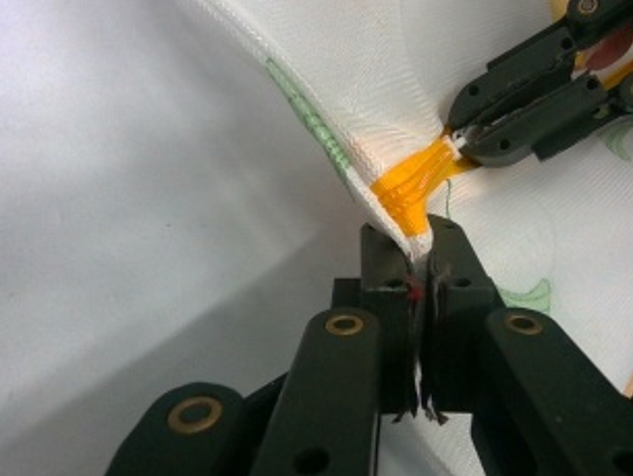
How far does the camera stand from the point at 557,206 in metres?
0.15

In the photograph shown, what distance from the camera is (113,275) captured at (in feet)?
0.32

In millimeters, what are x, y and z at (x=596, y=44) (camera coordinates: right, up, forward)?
(87, 60, 130)

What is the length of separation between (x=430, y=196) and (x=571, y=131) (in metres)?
0.05

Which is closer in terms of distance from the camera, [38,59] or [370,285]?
[370,285]

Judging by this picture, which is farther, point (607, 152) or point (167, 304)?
point (607, 152)

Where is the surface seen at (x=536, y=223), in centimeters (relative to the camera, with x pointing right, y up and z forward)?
(7.2, 0.5, 14.1)

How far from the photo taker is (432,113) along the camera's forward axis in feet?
0.46

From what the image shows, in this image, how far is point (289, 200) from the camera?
0.12 metres

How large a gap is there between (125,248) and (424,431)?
0.07 metres

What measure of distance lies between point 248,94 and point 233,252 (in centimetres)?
3.9

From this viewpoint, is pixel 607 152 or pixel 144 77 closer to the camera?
pixel 144 77

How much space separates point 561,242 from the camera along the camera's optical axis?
0.14 meters

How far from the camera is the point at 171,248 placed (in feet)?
0.34

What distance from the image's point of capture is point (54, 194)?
9.9 cm

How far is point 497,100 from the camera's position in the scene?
128 millimetres

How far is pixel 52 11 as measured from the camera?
0.11 m

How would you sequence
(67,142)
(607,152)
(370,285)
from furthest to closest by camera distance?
(607,152)
(67,142)
(370,285)

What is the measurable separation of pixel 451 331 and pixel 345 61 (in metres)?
0.09

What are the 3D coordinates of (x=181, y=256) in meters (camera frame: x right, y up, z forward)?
(-0.030, -0.004, 0.104)

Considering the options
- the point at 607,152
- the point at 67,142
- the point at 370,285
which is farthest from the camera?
the point at 607,152

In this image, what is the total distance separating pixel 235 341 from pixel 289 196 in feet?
0.13

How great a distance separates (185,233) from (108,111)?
34 millimetres
